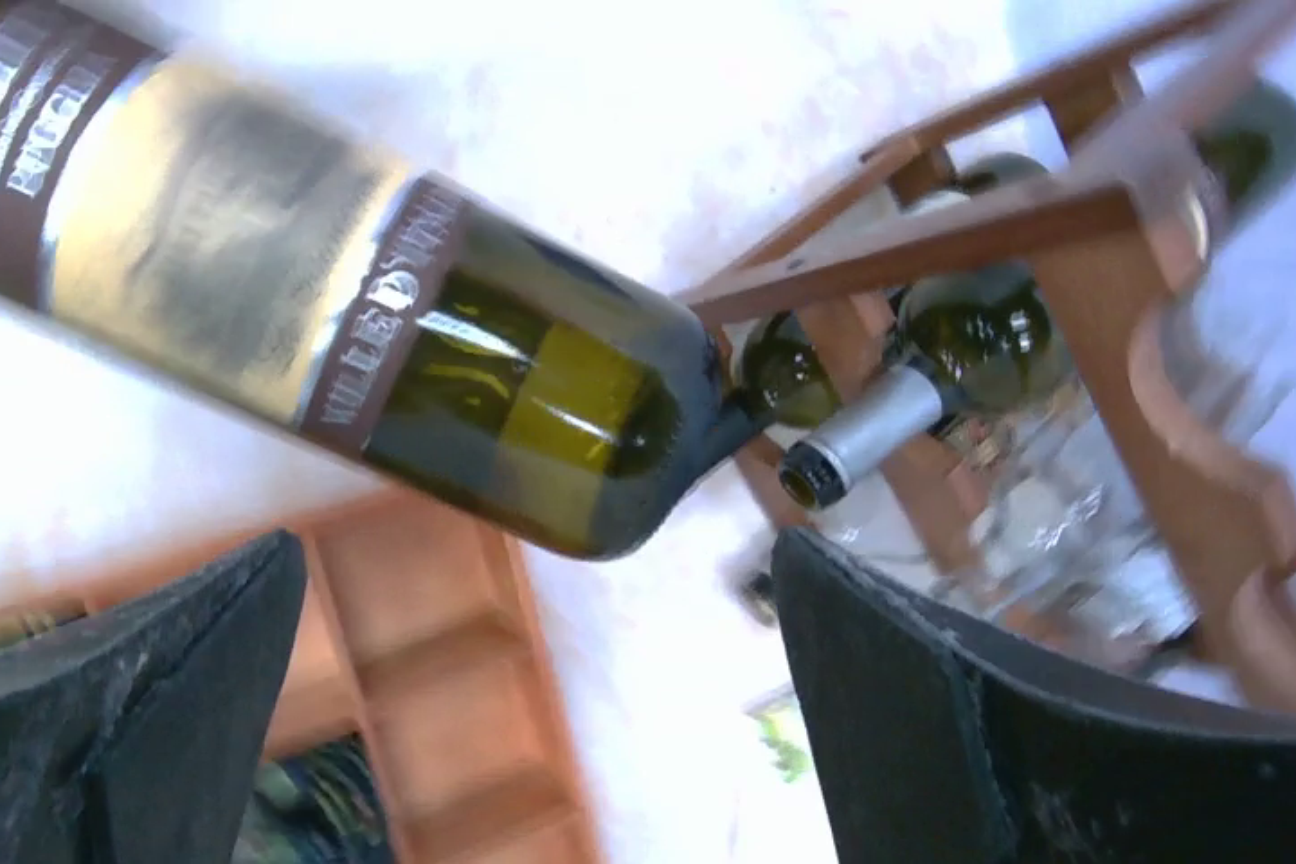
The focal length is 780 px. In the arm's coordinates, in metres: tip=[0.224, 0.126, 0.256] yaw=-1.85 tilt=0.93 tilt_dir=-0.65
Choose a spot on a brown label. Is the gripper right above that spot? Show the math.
Brown label: pixel (27, 81)
Spot straight below the gripper: (463, 517)
Offset right in the picture ≈ -0.089 m
Offset up in the picture ≈ 0.090 m
Picture right, in the arm's axes = (cos(yaw), sin(yaw)) = (cos(-1.85), sin(-1.85)) = (-0.276, -0.961)
Picture up, in the arm's axes = (-sin(yaw), cos(yaw)) = (0.961, -0.276)
Move = offset right * picture right + offset up * picture up = -0.089 * (-0.276, -0.961) + 0.090 * (0.961, -0.276) = (0.111, 0.061) m
New position = tip + move = (0.224, 0.126) + (0.111, 0.061) = (0.335, 0.187) m
Distance to move = sqrt(0.111^2 + 0.061^2) = 0.127 m
Lined up (within 0.02 m)? 0.127 >= 0.02, so no
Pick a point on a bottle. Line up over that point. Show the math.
Bottle: pixel (63, 157)
Spot straight below the gripper: (463, 517)
Offset right in the picture ≈ -0.083 m
Offset up in the picture ≈ 0.075 m
Picture right, in the arm's axes = (cos(yaw), sin(yaw)) = (cos(-1.85), sin(-1.85)) = (-0.276, -0.961)
Picture up, in the arm's axes = (-sin(yaw), cos(yaw)) = (0.961, -0.276)
Move = offset right * picture right + offset up * picture up = -0.083 * (-0.276, -0.961) + 0.075 * (0.961, -0.276) = (0.095, 0.059) m
New position = tip + move = (0.224, 0.126) + (0.095, 0.059) = (0.319, 0.185) m
Distance to move = sqrt(0.095^2 + 0.059^2) = 0.112 m
Already lined up (within 0.02 m)? 0.112 >= 0.02, so no
